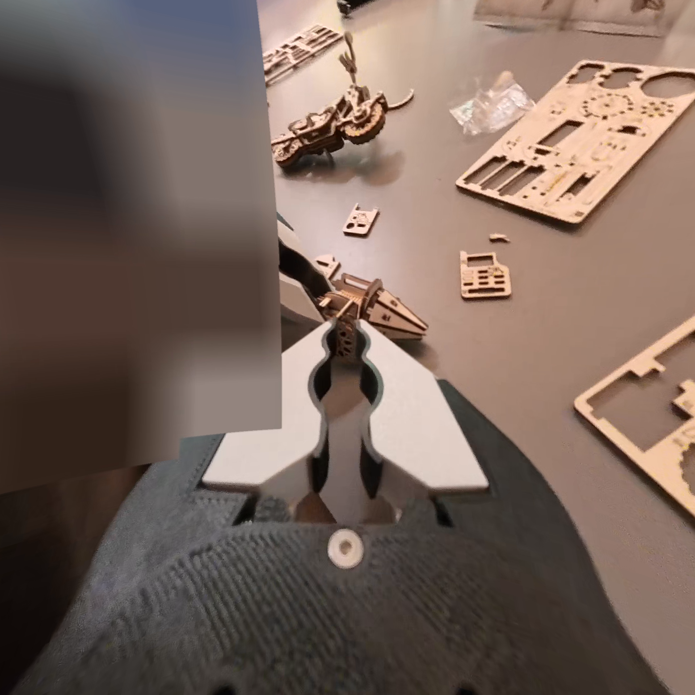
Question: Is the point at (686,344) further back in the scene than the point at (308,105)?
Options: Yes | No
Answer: No

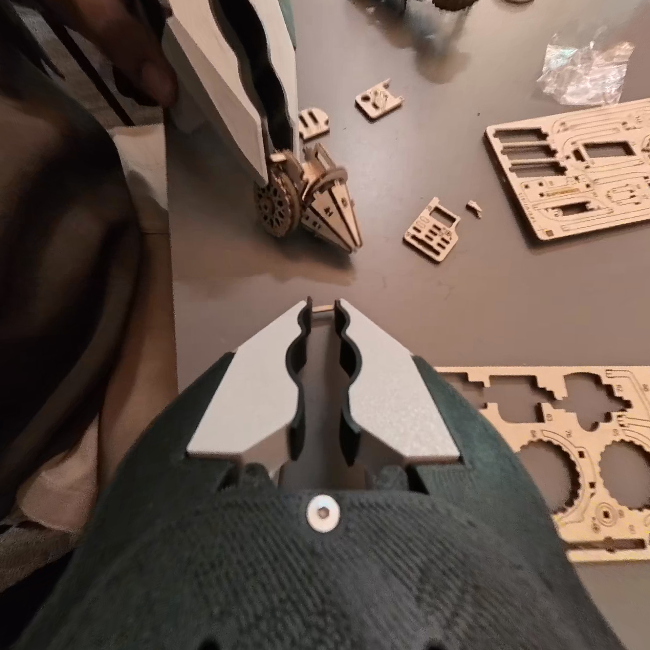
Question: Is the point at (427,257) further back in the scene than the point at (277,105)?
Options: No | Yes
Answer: Yes

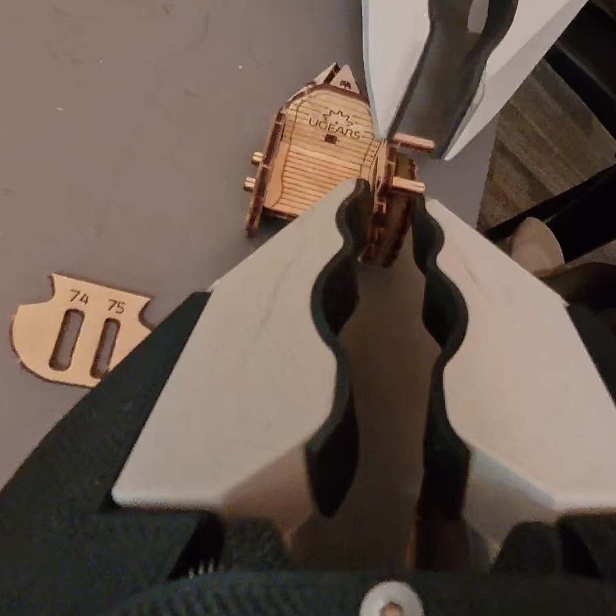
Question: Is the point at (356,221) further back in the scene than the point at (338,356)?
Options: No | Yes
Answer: Yes

